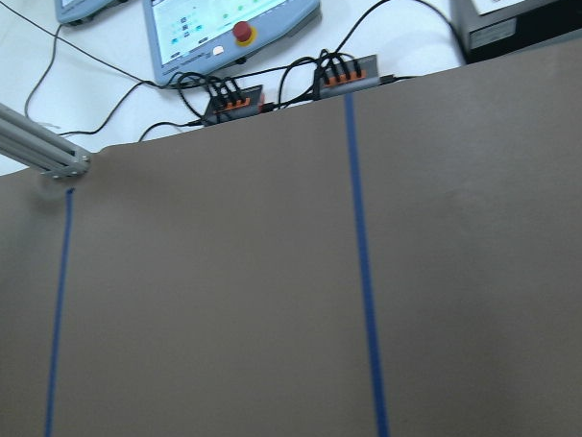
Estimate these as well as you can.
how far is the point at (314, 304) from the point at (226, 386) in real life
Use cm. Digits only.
12.5
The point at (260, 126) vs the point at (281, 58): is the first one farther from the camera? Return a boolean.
False
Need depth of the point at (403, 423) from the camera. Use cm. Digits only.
38.8
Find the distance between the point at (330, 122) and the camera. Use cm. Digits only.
50.0
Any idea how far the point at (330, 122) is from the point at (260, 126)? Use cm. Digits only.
8.8
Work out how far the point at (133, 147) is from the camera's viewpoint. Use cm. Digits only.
59.6
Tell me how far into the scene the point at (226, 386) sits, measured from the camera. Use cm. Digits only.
45.7
